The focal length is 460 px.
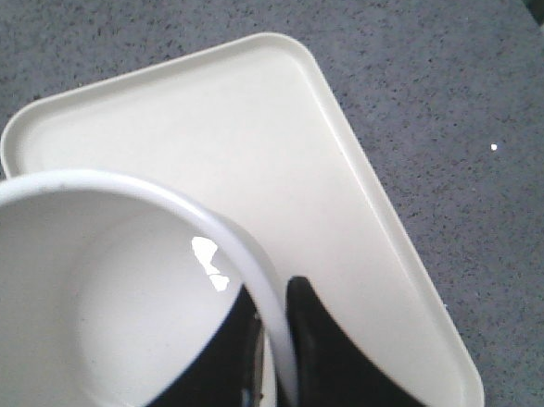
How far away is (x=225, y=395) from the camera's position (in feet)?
0.22

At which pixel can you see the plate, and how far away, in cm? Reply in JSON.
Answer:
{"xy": [284, 154], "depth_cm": 32.4}

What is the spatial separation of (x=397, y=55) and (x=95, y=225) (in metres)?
0.29

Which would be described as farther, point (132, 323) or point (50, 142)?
point (50, 142)

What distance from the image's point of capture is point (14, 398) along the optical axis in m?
0.13

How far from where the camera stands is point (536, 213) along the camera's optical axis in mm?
346

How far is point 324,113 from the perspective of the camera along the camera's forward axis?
0.34m

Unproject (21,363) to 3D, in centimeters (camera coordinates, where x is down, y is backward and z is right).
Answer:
(4.8, -14.0, -7.5)

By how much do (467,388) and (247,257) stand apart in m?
0.26

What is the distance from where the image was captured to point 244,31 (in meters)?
0.35

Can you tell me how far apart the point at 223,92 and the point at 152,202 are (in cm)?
24.5

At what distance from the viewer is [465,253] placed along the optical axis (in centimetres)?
32.9

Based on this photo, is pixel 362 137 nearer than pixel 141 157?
No

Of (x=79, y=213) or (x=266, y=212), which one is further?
(x=266, y=212)

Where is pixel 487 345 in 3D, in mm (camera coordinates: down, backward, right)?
(96, -315, 146)

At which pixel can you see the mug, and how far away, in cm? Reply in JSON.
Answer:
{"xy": [81, 303], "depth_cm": 16.0}

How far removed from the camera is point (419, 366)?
30.1 cm

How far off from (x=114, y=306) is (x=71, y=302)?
14mm

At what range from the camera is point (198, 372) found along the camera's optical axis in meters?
0.07
